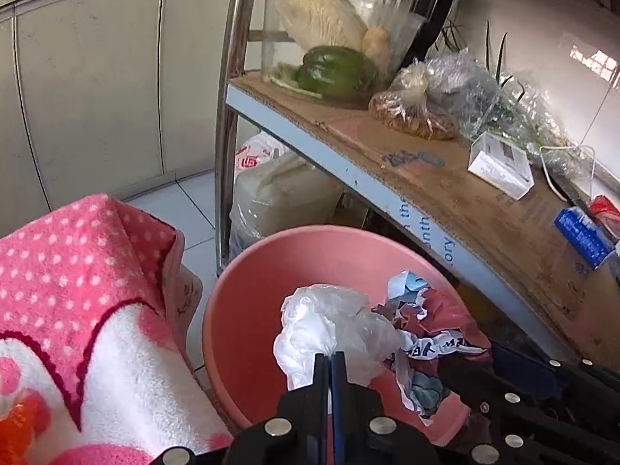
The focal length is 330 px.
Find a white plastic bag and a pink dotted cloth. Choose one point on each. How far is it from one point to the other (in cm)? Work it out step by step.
White plastic bag: at (325, 319), depth ≈ 13.8 cm
Pink dotted cloth: at (47, 285), depth ≈ 16.6 cm
Offset in the image plane ≈ 19.6 cm
Depth offset = 16.6 − 13.8 = 2.8 cm
Straight-line distance = √(offset in the image plane² + depth offset²) = √(19.6² + 2.8²) = 19.8 cm
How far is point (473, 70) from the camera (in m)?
0.34
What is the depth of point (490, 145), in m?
0.33
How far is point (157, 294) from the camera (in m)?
0.26
